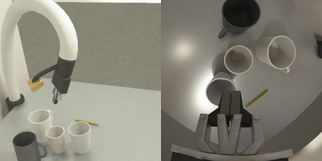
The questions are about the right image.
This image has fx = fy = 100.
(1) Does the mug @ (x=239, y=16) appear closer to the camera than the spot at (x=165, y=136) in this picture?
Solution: yes
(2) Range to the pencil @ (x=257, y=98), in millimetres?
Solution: 372 mm from the camera.
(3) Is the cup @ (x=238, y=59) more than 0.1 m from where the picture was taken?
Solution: yes
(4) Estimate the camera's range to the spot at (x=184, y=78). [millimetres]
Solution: It's 304 mm away.
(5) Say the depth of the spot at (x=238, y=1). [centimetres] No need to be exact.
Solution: 19 cm.
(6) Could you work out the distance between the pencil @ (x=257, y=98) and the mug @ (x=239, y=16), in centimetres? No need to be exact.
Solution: 30 cm or so.
